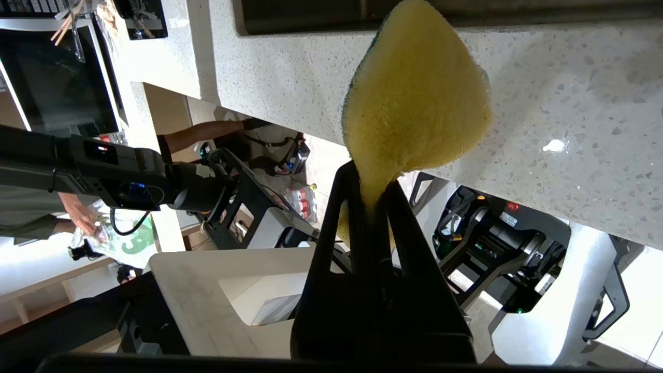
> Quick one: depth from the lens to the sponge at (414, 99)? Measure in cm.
Around 10.6 cm.
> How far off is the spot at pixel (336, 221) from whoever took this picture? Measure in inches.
It's about 4.0 in away.
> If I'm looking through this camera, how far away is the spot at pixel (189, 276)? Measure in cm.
It's 29.0 cm away.
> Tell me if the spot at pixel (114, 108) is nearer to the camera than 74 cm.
No
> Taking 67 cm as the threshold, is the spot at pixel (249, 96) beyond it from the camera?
No
